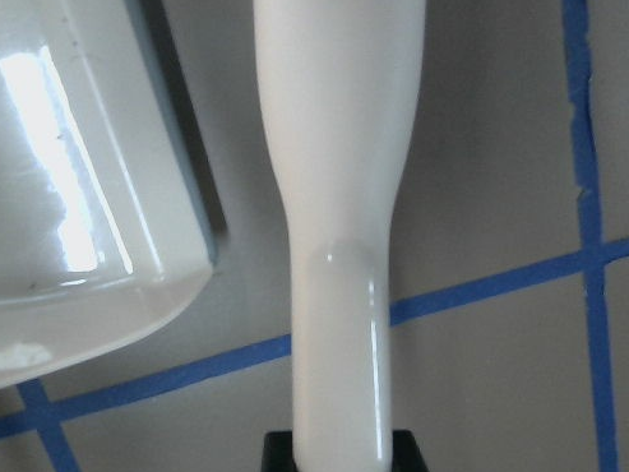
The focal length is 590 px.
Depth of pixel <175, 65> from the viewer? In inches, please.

That's 8.1 inches.

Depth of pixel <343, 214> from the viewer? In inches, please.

That's 5.1 inches.

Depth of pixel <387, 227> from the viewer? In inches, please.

That's 5.4 inches.

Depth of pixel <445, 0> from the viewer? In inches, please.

That's 8.4 inches.

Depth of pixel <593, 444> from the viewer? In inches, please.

That's 11.0 inches.

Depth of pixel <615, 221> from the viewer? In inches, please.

That's 9.8 inches.

